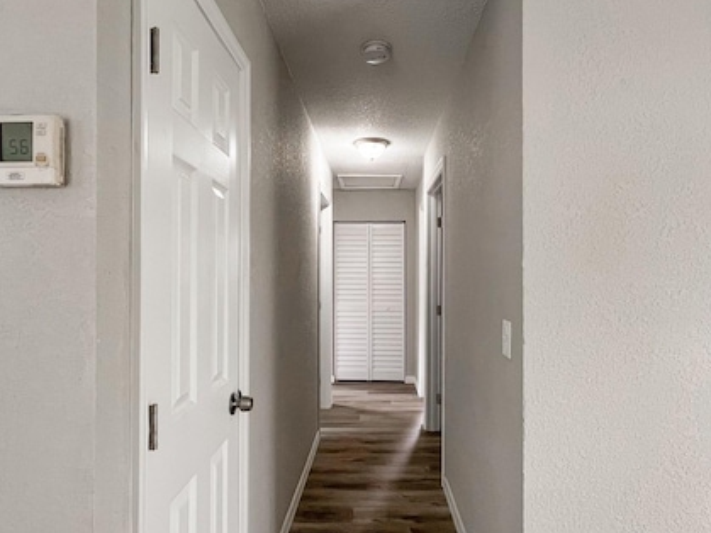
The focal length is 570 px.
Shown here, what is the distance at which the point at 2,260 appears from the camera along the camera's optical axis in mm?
926

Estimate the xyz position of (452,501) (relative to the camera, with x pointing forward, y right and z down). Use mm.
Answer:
(2936, 504, 1217)

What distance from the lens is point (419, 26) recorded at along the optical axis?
2358mm

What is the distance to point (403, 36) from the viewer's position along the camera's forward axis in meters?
2.46

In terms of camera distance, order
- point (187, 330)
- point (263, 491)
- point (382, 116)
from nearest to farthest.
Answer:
1. point (187, 330)
2. point (263, 491)
3. point (382, 116)

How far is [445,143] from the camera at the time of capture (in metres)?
3.38

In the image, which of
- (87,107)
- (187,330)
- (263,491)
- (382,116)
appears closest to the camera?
(87,107)

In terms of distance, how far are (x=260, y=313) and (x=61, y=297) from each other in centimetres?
123

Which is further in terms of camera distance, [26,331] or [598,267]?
[598,267]

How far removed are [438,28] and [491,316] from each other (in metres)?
1.21

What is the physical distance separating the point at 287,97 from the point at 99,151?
206 centimetres

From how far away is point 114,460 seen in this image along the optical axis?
3.20 feet

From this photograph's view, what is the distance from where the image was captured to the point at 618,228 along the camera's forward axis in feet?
5.07

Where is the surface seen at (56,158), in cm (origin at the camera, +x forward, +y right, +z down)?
(89, -46, -16)

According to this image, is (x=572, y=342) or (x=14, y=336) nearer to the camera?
(x=14, y=336)

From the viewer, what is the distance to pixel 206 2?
4.80ft

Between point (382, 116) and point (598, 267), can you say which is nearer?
point (598, 267)

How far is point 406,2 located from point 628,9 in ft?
2.84

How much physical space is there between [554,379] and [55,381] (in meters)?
1.20

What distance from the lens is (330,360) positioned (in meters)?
5.35

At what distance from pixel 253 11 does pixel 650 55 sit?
4.33ft

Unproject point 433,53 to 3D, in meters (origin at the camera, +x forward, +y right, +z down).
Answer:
(2.62, 0.36, -0.97)

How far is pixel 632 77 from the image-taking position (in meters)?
1.55
